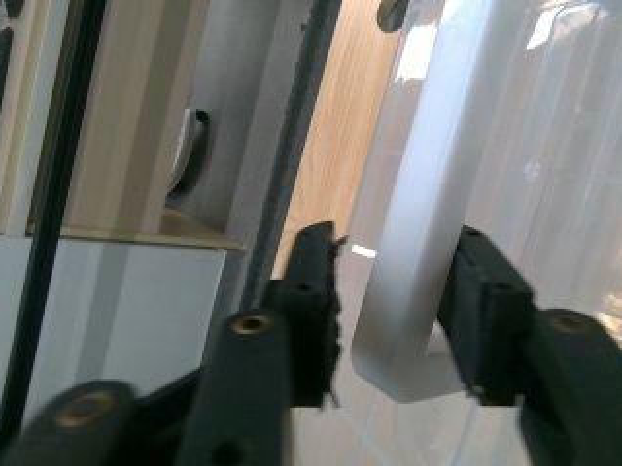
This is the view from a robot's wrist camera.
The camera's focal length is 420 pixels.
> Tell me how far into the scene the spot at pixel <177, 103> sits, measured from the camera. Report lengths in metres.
Roughly 1.331m from the viewpoint.
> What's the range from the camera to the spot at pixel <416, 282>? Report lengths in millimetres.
Somewhere near 93mm.
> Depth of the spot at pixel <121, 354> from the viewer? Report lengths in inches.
Around 54.9in.
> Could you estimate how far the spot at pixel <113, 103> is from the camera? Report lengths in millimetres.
The spot at pixel <113, 103> sits about 1223mm away.
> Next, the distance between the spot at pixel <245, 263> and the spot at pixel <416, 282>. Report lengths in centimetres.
Roughly 150.1cm.
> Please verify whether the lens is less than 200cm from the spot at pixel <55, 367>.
yes
